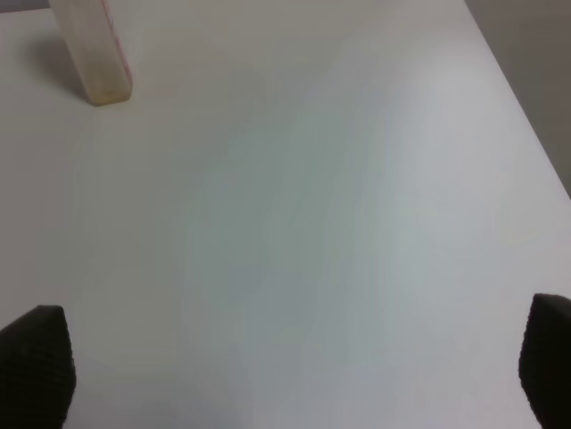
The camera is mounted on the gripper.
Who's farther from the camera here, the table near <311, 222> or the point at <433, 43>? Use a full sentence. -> Depth comparison of the table near <311, 222> and the point at <433, 43>: the farther is the point at <433, 43>.
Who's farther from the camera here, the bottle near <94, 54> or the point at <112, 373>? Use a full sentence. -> Depth comparison of the bottle near <94, 54> and the point at <112, 373>: the farther is the bottle near <94, 54>.
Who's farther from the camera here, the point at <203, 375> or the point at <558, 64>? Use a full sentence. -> Depth comparison of the point at <203, 375> and the point at <558, 64>: the farther is the point at <558, 64>.
